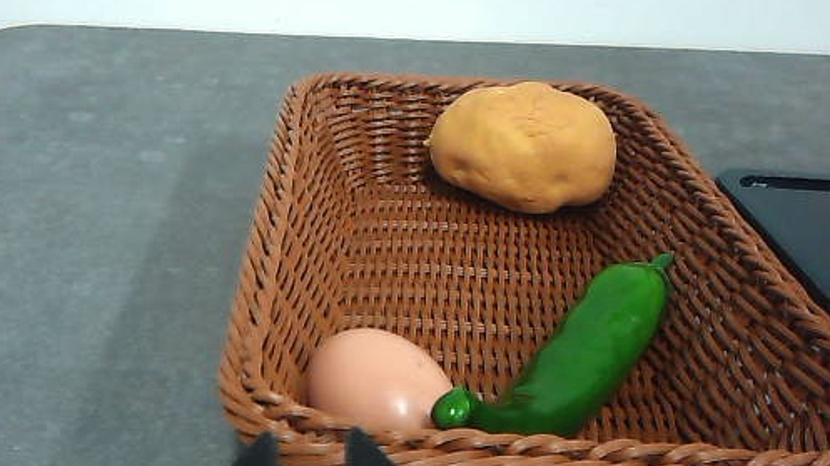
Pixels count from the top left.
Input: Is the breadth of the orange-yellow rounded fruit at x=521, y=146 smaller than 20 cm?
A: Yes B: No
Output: A
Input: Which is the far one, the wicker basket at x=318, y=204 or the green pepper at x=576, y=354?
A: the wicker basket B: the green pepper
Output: A
